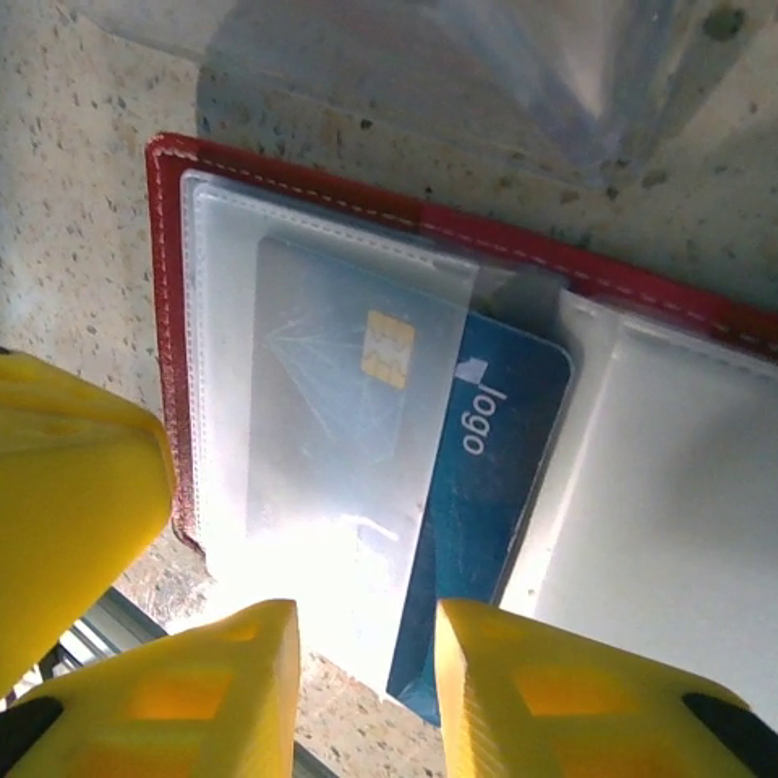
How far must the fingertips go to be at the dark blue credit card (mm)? approx. 30 mm
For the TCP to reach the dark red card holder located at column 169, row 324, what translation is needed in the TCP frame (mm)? left: 42 mm / up: 26 mm / forward: 60 mm
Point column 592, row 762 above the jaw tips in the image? no
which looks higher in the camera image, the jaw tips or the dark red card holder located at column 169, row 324 the dark red card holder located at column 169, row 324
